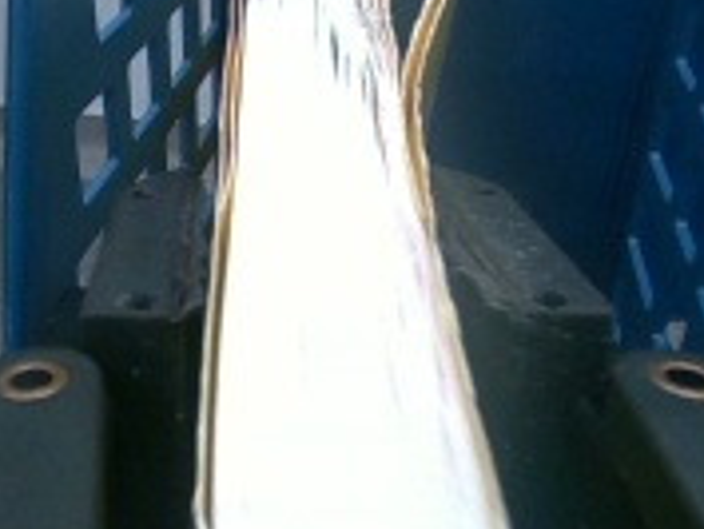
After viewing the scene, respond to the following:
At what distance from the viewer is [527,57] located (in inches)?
6.83

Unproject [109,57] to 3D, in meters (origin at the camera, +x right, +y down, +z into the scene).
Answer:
(-0.026, -0.022, 0.089)

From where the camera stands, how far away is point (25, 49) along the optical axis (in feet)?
0.28

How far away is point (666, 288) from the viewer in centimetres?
13.5

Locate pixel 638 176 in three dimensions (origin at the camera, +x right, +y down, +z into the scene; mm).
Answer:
(55, -17, 175)

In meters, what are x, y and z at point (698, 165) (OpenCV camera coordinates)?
(0.045, -0.013, 0.120)

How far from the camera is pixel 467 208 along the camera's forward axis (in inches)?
3.80

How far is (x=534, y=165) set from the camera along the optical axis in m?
0.18

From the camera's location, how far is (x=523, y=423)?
0.08 m

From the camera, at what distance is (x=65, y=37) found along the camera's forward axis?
0.09 meters

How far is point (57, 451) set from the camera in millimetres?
59

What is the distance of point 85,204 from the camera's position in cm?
8.8
